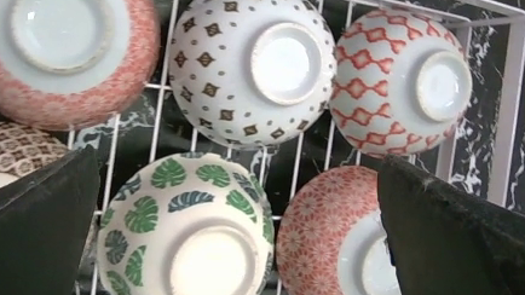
[INFO] jaw tip to the white bowl at x=252, y=68 distance: 12.4 cm
[INFO] the pink bowl at x=335, y=267 lateral side: right
